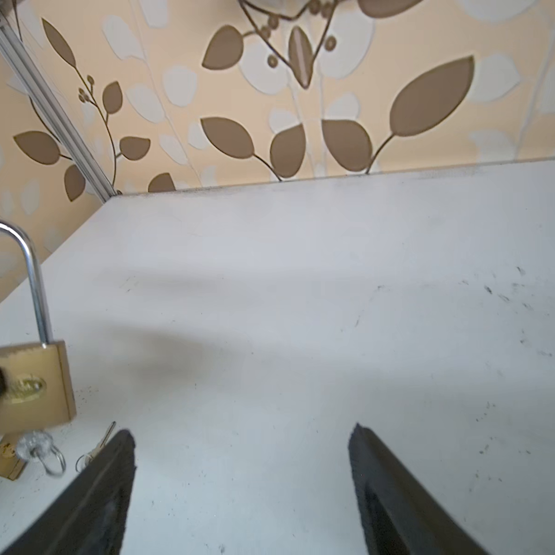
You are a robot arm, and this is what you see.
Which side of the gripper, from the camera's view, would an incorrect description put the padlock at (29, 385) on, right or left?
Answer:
right
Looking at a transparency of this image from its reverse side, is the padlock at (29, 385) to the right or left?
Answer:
right
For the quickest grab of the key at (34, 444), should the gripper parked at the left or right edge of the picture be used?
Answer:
left
